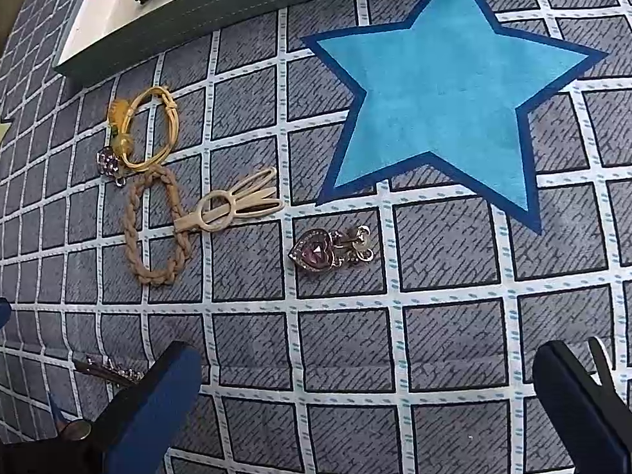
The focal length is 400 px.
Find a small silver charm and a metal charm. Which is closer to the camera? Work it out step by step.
Small silver charm: at (110, 166), depth ~ 19.9 cm
Metal charm: at (320, 250), depth ~ 15.7 cm
Depths: 15.7 < 19.9
Closer to the camera: metal charm
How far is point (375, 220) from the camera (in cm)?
15.6
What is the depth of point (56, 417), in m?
0.198
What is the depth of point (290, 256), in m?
0.157
